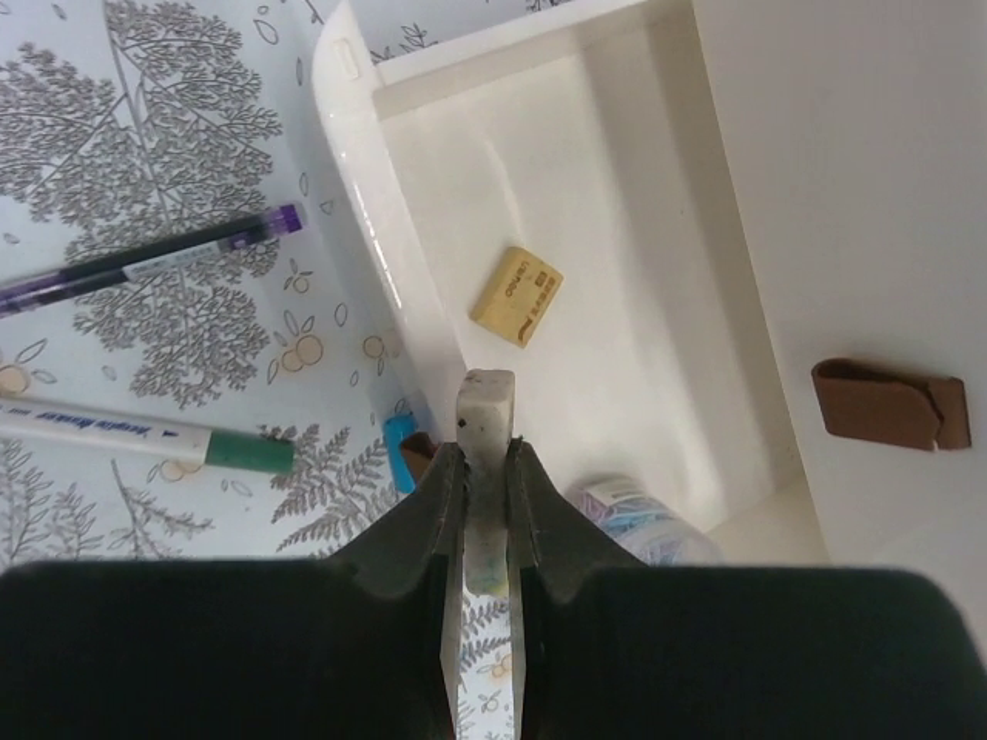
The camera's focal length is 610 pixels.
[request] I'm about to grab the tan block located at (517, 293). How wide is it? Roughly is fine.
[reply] About 25 mm
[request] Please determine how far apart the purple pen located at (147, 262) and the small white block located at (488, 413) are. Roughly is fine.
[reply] About 135 mm
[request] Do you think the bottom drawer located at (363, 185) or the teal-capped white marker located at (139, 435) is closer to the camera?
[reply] The bottom drawer
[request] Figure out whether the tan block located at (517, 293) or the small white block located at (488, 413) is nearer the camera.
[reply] The small white block
